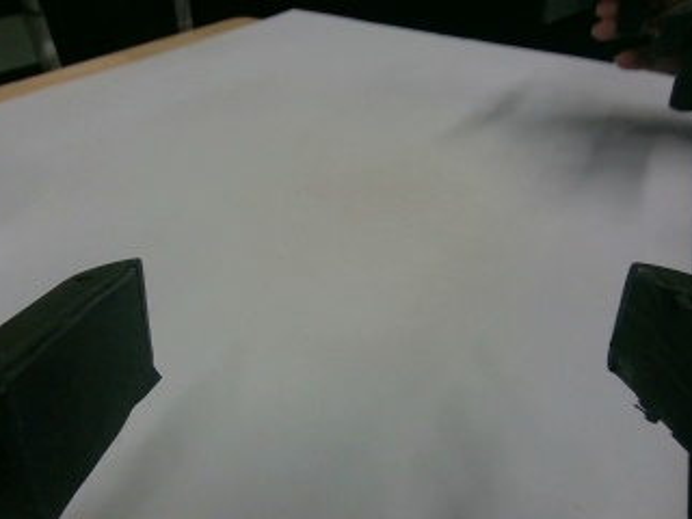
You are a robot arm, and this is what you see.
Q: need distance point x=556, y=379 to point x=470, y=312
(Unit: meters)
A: 0.046m
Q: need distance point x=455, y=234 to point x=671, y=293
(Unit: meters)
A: 0.189m
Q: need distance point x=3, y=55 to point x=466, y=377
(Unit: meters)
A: 1.772m
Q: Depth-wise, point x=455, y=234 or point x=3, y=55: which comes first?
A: Point x=455, y=234
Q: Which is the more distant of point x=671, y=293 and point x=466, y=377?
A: Point x=466, y=377
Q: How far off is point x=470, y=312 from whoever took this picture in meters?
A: 0.218m
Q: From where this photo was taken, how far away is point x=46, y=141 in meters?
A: 0.330m
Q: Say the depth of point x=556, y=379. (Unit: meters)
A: 0.191m
